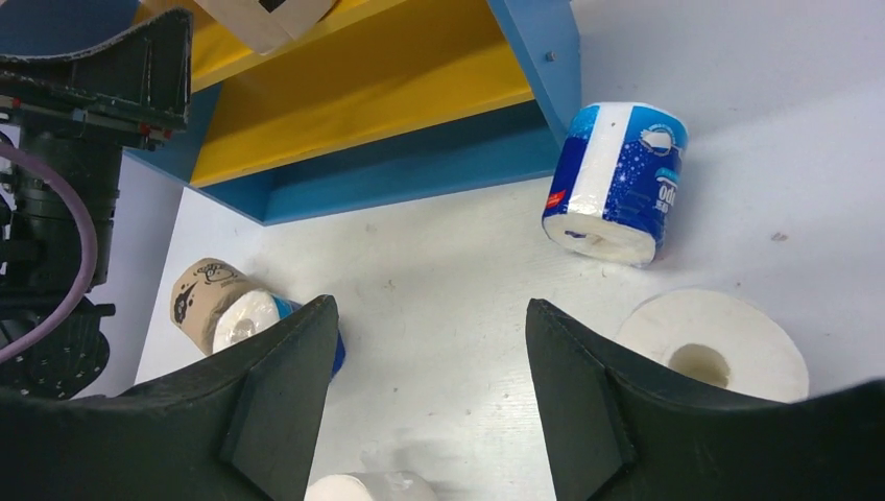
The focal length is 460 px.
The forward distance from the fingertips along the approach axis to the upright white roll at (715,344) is 2.2 inches.
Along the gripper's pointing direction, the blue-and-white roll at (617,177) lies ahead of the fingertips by 7.6 inches.
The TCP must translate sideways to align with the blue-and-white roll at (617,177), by 5.7 inches right.
